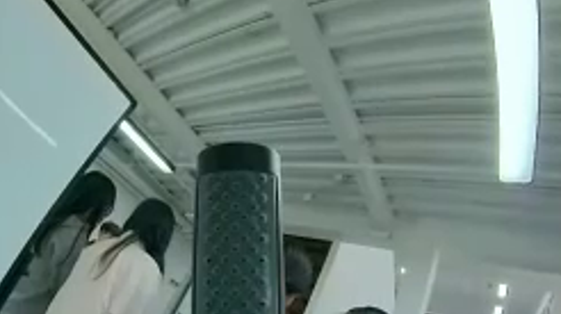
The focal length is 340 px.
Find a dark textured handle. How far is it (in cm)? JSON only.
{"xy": [236, 281], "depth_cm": 9.7}
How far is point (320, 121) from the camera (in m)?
2.41
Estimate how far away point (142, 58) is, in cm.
268.1
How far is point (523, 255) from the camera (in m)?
2.14
